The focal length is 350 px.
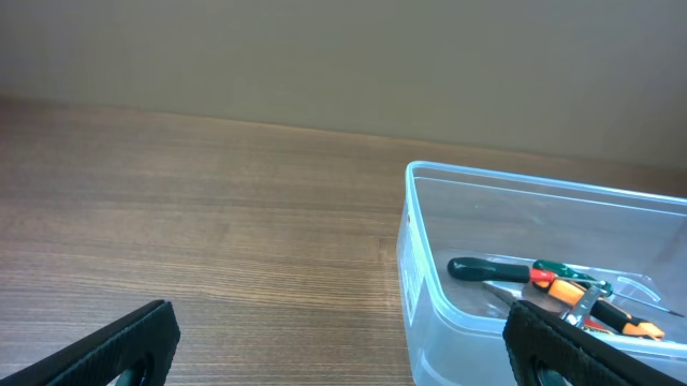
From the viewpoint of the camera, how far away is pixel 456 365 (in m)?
0.217

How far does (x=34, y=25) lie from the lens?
19.46 inches

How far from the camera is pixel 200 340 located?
0.257 m

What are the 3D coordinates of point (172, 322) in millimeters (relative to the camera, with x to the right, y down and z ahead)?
(-47, 35, 94)

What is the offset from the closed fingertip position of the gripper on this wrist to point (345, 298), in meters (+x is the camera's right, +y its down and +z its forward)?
(0.002, 0.059, 0.213)

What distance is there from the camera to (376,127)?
2.004 ft

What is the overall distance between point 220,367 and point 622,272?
42.4 cm

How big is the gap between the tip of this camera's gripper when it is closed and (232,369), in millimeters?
189

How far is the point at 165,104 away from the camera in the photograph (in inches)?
22.44

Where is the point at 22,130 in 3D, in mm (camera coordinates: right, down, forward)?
(-437, -87, 467)

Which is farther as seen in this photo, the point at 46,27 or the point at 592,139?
the point at 592,139

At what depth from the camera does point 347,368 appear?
0.838ft

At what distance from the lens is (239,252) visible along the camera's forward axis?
337 millimetres

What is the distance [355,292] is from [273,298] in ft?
0.243

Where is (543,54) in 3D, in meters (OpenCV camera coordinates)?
(0.318, -0.223, 0.550)

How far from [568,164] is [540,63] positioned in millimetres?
196

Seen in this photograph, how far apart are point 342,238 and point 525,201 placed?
0.619ft

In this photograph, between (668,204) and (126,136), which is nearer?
(668,204)

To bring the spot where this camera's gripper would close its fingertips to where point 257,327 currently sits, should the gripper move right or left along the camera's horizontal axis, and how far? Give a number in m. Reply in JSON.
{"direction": "left", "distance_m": 0.068}

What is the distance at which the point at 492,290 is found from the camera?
33.9cm

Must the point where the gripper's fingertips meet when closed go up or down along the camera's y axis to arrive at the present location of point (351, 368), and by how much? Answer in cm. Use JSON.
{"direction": "down", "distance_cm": 9.5}

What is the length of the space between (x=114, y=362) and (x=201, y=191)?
36.4 cm

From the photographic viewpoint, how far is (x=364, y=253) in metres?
0.362

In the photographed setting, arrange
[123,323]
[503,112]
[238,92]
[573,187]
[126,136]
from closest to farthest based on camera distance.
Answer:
[123,323] → [573,187] → [126,136] → [238,92] → [503,112]

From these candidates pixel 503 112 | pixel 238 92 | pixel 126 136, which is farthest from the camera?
pixel 503 112

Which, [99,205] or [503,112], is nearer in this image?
[99,205]

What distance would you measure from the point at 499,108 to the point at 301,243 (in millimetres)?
443
